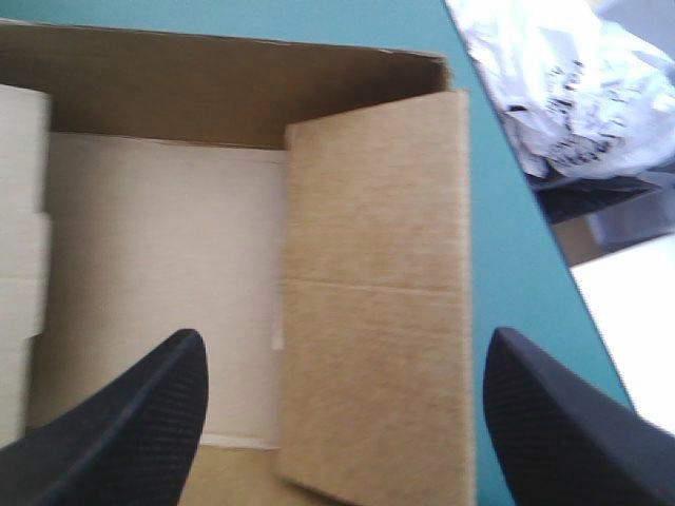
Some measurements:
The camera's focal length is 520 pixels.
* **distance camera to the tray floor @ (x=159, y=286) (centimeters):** 30.4
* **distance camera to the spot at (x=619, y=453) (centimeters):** 7.1
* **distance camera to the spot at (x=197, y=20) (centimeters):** 33.8
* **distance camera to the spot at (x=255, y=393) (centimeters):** 29.6
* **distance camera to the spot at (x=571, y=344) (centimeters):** 30.2
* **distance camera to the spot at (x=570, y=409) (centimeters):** 8.4
